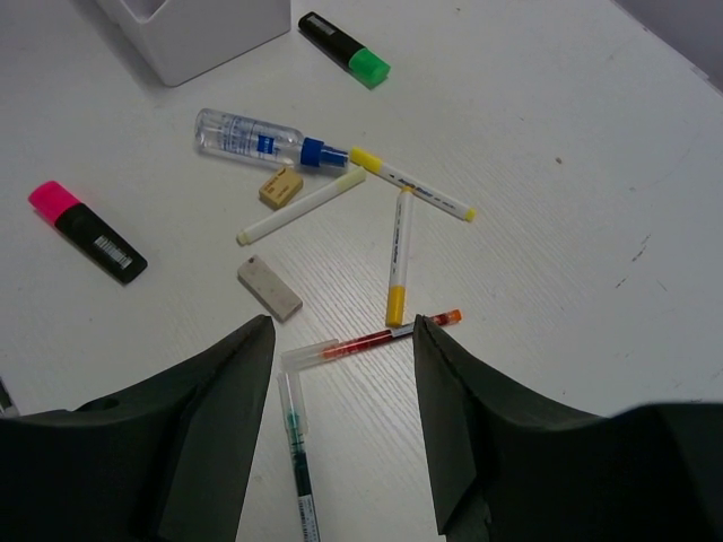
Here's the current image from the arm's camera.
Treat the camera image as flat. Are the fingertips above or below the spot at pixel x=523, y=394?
Above.
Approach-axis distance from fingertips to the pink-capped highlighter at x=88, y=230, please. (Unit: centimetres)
Approximately 15.7 centimetres.
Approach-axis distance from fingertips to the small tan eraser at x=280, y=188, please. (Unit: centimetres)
Approximately 20.8 centimetres.
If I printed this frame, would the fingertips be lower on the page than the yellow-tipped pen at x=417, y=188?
Yes.
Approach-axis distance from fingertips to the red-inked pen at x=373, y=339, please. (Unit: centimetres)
Approximately 9.4 centimetres.
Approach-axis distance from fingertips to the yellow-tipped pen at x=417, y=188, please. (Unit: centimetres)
Approximately 22.2 centimetres.
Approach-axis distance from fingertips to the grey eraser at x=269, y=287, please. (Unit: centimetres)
Approximately 12.6 centimetres.
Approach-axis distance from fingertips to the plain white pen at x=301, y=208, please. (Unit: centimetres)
Approximately 19.5 centimetres.
